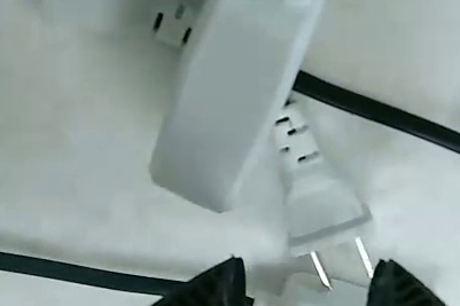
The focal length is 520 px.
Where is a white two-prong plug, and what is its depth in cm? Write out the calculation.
Position in the image: (326, 213)
Edges: (285, 198), (352, 189)
Span in the image = sqrt((352 - 285)^2 + (198 - 189)^2) = 68 px
True span: about 1.9 cm
Distance from the camera = focal length * true span / span in the image = 520 * 1.9 / 68 = 14.5 cm
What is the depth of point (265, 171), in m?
0.148
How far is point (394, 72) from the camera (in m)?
0.137
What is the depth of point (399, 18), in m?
0.131
